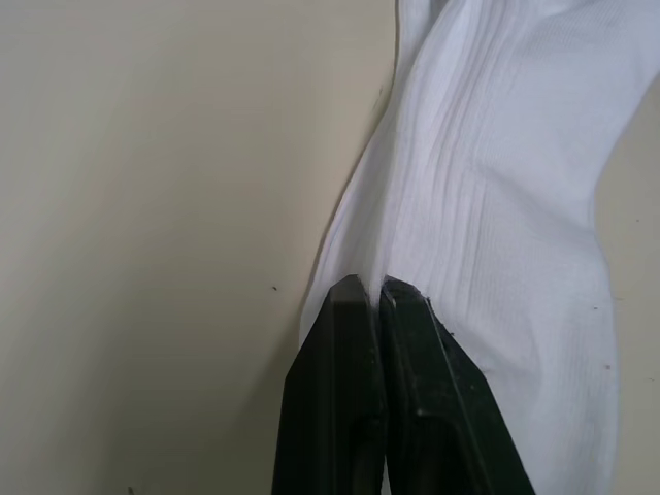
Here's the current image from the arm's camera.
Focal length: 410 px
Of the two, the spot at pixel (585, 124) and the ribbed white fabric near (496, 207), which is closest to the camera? The ribbed white fabric near (496, 207) is nearer.
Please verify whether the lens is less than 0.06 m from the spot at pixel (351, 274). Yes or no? No
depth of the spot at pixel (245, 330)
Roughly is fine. Roughly 0.10 m.
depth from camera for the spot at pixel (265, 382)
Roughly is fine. Around 0.10 m.
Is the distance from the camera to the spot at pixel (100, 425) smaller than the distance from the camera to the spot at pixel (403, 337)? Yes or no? No
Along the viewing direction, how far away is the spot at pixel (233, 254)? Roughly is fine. I'd say 0.11 m.
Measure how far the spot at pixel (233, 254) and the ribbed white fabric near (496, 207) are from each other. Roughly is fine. The distance is about 0.07 m.
